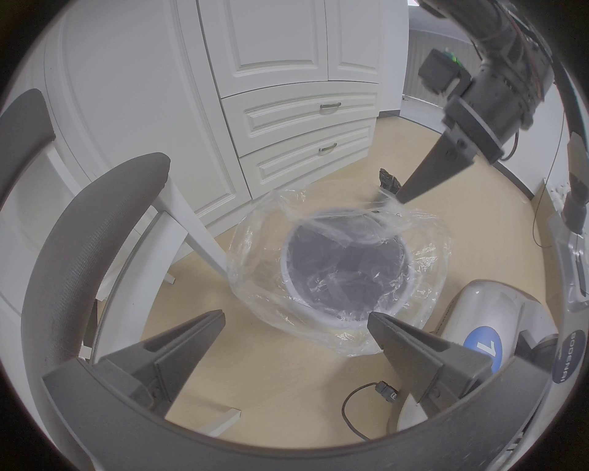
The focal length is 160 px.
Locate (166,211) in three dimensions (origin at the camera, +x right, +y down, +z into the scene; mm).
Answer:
(-133, -26, 137)

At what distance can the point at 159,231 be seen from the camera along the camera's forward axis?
0.127 metres

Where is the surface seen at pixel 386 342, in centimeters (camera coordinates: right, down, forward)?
(4.9, 5.7, 6.7)

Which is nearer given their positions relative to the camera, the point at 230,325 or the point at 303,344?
the point at 303,344

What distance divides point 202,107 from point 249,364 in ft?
2.227

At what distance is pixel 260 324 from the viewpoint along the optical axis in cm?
40.9

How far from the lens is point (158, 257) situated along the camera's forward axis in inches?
4.96

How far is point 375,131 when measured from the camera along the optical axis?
121.1 cm

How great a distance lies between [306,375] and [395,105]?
273.3 cm

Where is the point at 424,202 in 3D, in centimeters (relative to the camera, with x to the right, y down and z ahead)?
(63.2, -16.3, 63.2)

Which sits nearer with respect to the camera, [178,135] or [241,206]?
[178,135]

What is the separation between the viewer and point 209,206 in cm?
50.8

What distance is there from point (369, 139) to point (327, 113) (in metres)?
0.429

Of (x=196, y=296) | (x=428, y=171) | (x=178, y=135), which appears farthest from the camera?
(x=196, y=296)

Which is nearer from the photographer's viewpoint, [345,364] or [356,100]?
[345,364]

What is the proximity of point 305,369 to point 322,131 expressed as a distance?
0.808 metres

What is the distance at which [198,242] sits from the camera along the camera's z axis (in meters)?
0.186

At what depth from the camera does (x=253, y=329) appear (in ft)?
1.316

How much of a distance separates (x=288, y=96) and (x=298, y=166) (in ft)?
0.905

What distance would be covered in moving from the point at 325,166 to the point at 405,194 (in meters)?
0.702

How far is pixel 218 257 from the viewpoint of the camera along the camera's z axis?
229 millimetres

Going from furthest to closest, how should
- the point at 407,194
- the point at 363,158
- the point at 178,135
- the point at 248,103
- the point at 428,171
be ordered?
the point at 363,158 → the point at 248,103 → the point at 178,135 → the point at 407,194 → the point at 428,171

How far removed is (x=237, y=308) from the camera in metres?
0.440
